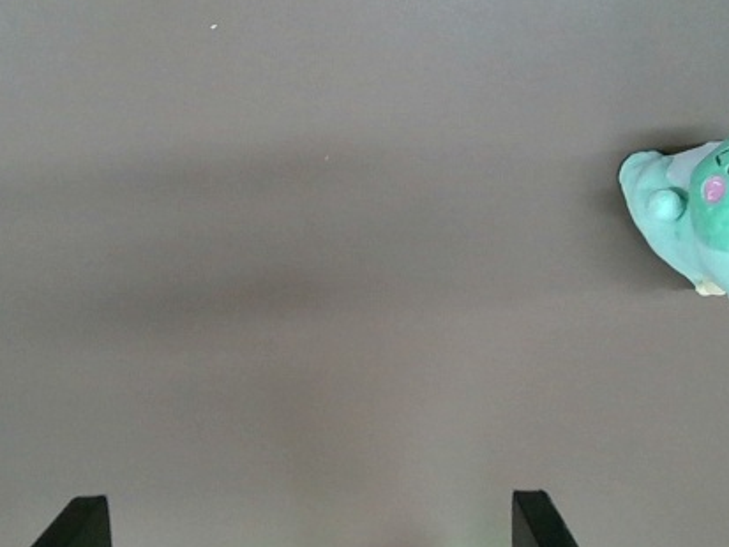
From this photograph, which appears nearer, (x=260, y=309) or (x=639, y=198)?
(x=639, y=198)

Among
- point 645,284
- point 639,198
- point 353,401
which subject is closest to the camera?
point 639,198

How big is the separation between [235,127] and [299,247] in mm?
115

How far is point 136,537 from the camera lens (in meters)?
0.70

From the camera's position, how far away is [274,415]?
65.2 cm

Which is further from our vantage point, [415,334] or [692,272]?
[415,334]

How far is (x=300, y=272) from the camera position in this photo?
603 mm

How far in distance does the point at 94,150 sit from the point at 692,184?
46.5 centimetres

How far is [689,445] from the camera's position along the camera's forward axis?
64.8cm

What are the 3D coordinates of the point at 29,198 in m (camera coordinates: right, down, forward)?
(-0.293, -0.066, 0.588)

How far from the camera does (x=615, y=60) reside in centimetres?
53.5

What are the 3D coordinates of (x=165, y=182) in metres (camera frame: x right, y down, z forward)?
(-0.170, -0.078, 0.580)

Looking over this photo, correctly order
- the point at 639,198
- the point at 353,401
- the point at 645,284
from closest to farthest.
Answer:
1. the point at 639,198
2. the point at 645,284
3. the point at 353,401

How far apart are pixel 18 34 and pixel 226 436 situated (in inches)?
15.72

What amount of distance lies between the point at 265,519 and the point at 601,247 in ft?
1.38

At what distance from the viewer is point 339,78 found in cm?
54.6

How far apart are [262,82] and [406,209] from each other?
0.521ft

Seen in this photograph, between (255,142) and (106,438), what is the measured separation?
13.02 inches

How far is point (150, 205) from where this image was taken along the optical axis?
587 mm

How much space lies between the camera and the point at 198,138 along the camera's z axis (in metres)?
0.57

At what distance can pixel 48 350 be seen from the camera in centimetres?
63.7

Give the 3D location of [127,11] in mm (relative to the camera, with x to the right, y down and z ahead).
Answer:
(-188, -209, 534)

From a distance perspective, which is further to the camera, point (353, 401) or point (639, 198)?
point (353, 401)
